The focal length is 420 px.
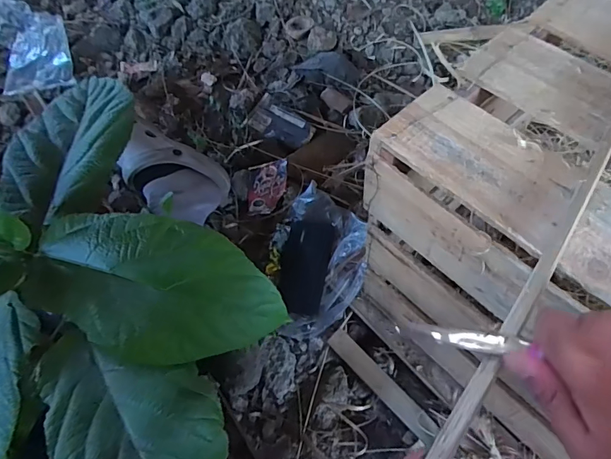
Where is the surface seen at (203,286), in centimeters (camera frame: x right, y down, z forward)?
(-8.8, 5.0, 37.6)

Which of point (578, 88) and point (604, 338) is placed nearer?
point (604, 338)

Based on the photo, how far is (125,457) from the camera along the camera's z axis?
36.6 centimetres

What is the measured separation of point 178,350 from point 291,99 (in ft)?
2.166

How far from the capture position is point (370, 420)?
629mm

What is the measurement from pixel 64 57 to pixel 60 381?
807mm

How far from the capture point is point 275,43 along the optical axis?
0.979 m

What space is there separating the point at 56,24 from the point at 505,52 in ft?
3.152

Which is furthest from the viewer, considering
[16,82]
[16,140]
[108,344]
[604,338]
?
[16,82]

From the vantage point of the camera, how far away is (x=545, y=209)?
1.052ft

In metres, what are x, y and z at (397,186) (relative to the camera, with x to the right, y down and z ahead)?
(0.087, -0.040, 0.385)

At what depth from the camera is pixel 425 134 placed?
1.216 feet

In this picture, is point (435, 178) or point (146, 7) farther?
point (146, 7)

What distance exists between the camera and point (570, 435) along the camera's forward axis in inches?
8.46

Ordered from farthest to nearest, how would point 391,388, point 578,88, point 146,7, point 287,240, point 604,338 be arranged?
1. point 146,7
2. point 287,240
3. point 391,388
4. point 578,88
5. point 604,338

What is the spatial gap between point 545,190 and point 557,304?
0.299 feet

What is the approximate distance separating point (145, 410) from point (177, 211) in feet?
1.316

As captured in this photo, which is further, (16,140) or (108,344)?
(16,140)

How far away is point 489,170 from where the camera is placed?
1.130 ft

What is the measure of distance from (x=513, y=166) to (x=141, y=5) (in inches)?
39.08

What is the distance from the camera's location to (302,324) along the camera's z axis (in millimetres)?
691

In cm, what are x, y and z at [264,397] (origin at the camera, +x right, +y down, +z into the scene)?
(-6.0, 24.9, 63.9)

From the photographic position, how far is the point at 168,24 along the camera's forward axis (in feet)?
3.221
